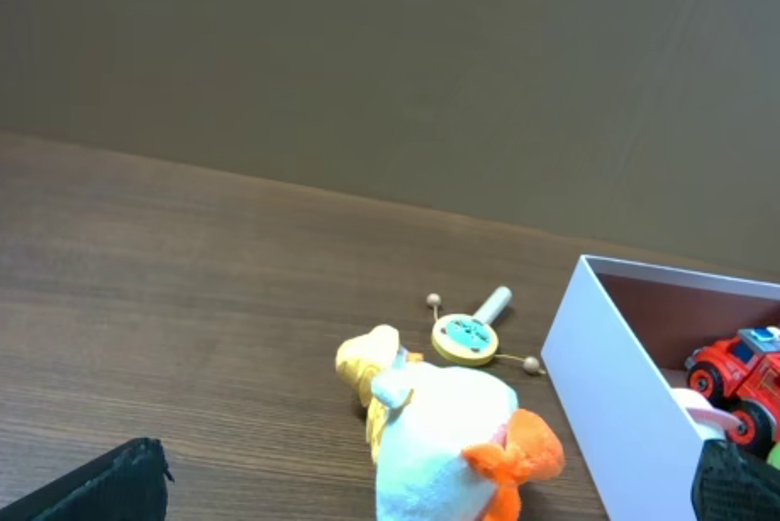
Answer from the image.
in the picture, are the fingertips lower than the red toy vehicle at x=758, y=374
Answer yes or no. Yes
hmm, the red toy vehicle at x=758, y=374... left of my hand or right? Right
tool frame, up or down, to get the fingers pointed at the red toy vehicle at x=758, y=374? Down
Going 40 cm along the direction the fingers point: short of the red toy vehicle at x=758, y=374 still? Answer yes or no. No
